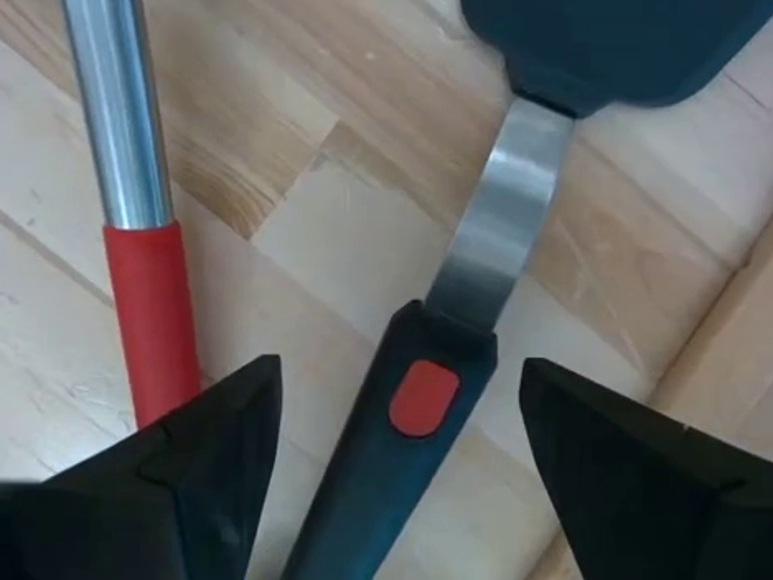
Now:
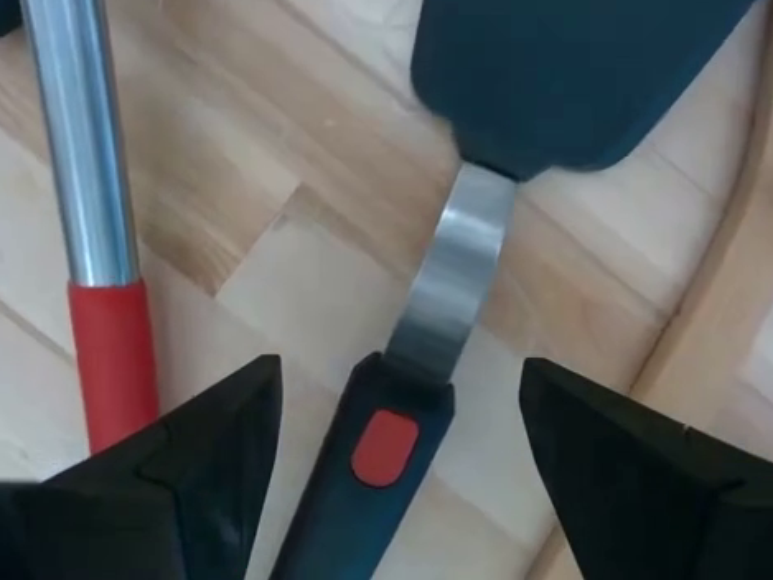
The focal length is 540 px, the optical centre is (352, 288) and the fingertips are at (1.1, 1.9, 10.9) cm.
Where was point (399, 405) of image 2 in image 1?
[439, 355]
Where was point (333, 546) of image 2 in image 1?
[368, 493]
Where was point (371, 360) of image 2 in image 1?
[410, 308]
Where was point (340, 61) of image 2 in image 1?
out of view
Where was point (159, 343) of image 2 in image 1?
[195, 287]
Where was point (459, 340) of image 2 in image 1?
[502, 292]
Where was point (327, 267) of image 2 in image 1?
[366, 211]
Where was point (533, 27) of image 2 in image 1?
out of view
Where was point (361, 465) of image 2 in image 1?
[399, 415]
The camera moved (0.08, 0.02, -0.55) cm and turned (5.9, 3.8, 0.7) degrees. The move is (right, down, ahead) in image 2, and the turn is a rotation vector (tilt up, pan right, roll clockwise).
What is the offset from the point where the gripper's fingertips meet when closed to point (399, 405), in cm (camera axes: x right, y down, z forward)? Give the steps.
Match in image 1: (439, 355)
Lens distortion: small
With the camera's turn undone = (439, 355) rotated by (-5.9, -3.8, -0.7) degrees = (405, 411)
Disparity in x = 405 − 399 = 6 px, too small to triangulate
Depth ≈ 12.8 cm
Right of the camera = (x − centre x) × depth / focal length = (399 − 352) × 12.8 / 540 = 1.1 cm
Down from the camera = (y − centre y) × depth / focal length = (405 − 288) × 12.8 / 540 = 2.8 cm
From the fingertips = (right, down, depth) − fingertips = (1.1, 2.8, 12.8) − (1.1, 1.9, 10.9) = (0.0, 0.9, 1.9) cm
Between the fingers? maybe
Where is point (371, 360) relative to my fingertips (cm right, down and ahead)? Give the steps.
Match in image 1: (410, 308)
Lens distortion: small
With the camera's turn undone = (410, 308) rotated by (-5.9, -3.8, -0.7) degrees = (375, 363)
Disparity in x = 375 − 371 = 4 px, too small to triangulate
Depth ≈ 13.4 cm
Right of the camera = (x − centre x) × depth / focal length = (371 − 352) × 13.4 / 540 = 0.5 cm
Down from the camera = (y − centre y) × depth / focal length = (360 − 288) × 13.4 / 540 = 1.8 cm
From the fingertips = (right, down, depth) − fingertips = (0.5, 1.8, 13.4) − (1.1, 1.9, 10.9) = (-0.6, -0.1, 2.5) cm
Between the fingers? no
